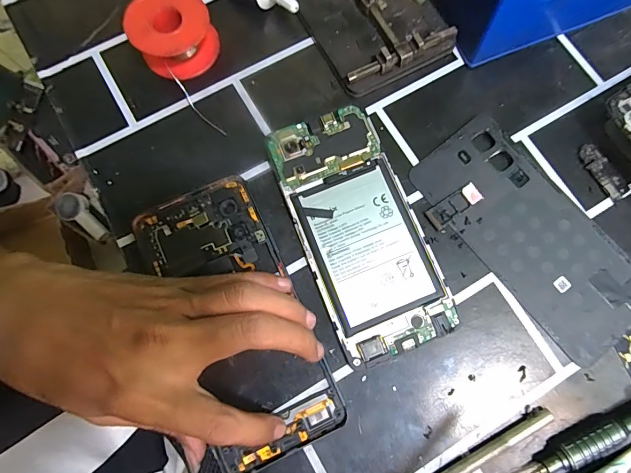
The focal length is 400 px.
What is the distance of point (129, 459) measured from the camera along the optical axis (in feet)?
1.075

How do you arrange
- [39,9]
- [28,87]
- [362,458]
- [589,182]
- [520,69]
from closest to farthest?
[362,458], [589,182], [520,69], [39,9], [28,87]

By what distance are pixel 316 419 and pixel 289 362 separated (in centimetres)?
3.6

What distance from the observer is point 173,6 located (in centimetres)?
27.8

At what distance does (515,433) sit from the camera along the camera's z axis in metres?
0.214

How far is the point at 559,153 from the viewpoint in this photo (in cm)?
25.7

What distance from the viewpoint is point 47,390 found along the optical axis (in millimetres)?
195

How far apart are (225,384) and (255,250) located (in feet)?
0.268

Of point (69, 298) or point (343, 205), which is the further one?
point (343, 205)

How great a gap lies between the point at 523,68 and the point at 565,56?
3.6 cm

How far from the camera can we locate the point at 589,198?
0.247 metres

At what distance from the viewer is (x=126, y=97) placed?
29.5 cm

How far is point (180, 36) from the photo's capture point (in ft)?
0.891

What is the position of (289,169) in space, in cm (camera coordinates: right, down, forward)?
(-1.6, -4.4, 26.5)

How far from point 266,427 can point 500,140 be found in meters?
0.231

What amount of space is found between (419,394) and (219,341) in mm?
120

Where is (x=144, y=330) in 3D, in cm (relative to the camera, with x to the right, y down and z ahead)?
(-7.9, 4.4, 19.7)

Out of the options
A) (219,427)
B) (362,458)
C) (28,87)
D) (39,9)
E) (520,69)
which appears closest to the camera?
(219,427)

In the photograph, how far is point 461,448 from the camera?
0.719ft

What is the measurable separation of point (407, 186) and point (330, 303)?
9.2cm

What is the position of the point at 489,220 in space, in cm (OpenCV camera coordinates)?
(11.4, -1.0, 24.8)

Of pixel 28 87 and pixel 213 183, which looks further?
pixel 28 87

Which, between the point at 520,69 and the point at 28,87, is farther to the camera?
the point at 28,87
